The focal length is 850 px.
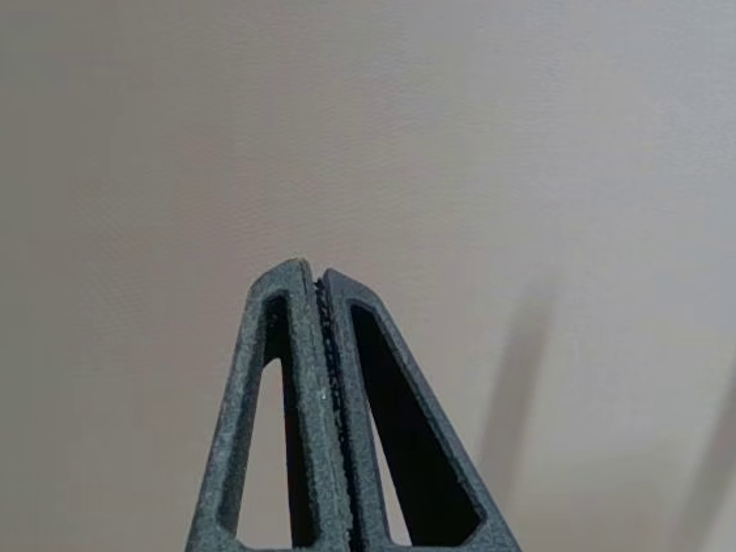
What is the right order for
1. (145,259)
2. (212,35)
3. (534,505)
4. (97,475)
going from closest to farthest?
(212,35) < (145,259) < (97,475) < (534,505)

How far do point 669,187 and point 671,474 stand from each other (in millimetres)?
247

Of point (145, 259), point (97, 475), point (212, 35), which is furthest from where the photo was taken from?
point (97, 475)

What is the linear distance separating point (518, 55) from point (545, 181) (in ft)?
0.258

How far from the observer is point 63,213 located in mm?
464

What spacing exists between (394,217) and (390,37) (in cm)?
10.5

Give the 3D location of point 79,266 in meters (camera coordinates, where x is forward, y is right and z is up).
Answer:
(0.482, -0.170, 0.006)

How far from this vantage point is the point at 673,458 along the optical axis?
26.07 inches

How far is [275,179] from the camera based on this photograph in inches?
18.90

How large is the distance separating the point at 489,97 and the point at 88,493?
37.3 centimetres

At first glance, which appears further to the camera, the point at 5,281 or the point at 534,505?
the point at 534,505

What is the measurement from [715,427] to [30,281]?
0.492 metres

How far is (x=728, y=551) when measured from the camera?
0.736 m

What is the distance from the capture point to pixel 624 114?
50.3 centimetres

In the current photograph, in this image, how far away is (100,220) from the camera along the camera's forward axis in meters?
0.470

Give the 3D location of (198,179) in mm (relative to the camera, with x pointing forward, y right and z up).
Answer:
(471, -96, 53)

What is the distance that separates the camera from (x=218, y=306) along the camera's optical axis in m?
0.515

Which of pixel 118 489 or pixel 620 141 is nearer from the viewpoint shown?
pixel 620 141

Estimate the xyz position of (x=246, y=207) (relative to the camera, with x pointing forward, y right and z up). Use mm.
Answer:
(485, -71, 39)

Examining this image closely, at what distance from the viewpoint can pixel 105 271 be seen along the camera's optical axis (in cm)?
48.7

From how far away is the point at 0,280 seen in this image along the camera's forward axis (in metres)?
0.477

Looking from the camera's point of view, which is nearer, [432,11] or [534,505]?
[432,11]

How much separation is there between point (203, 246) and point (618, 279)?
0.262 m
